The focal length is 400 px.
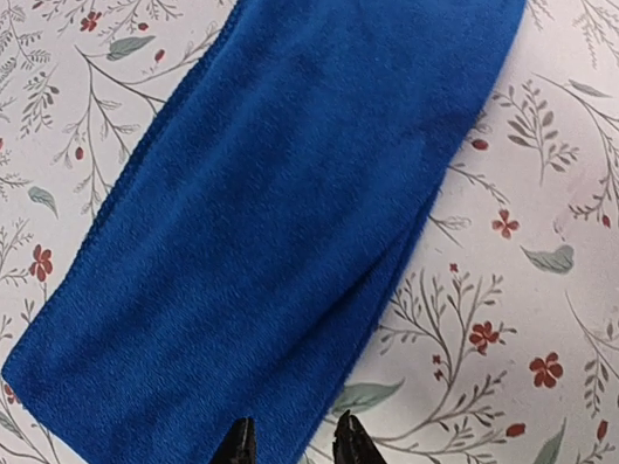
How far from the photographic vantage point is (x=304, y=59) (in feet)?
0.599

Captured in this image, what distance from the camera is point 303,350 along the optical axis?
0.158 m

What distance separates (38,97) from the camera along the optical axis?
0.206m

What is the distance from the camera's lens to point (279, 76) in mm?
181

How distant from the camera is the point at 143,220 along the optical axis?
6.86 inches

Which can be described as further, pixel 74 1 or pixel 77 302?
pixel 74 1

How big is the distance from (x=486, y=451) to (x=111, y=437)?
0.170 meters

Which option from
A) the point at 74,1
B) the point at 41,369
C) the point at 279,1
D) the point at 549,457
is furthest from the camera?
the point at 74,1

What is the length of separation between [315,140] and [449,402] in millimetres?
127

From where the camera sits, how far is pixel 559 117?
17.0 cm

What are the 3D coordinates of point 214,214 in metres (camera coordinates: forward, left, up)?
(0.169, 0.041, 0.008)

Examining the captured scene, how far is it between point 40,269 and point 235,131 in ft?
0.426

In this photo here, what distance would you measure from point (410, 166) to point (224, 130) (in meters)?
0.086

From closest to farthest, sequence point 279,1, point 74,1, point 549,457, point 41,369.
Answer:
point 549,457 < point 41,369 < point 279,1 < point 74,1

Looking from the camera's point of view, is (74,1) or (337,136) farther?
(74,1)

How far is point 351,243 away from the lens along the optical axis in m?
0.164

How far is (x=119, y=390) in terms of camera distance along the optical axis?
0.524ft

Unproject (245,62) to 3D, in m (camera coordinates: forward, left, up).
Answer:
(0.184, 0.031, 0.084)

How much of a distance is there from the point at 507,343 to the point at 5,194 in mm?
282

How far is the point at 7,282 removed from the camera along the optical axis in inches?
7.14

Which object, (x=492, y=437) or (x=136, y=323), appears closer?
(x=492, y=437)

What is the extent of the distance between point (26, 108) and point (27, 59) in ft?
0.155

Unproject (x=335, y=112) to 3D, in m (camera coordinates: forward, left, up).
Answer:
(0.176, -0.012, 0.054)
